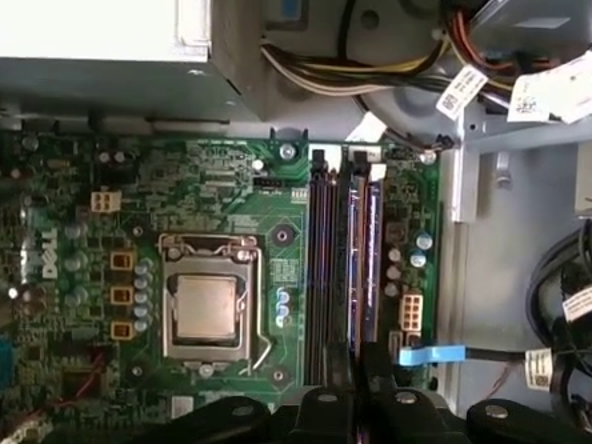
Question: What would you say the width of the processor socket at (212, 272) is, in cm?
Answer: 4.8 cm

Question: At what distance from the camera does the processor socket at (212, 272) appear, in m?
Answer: 0.271 m

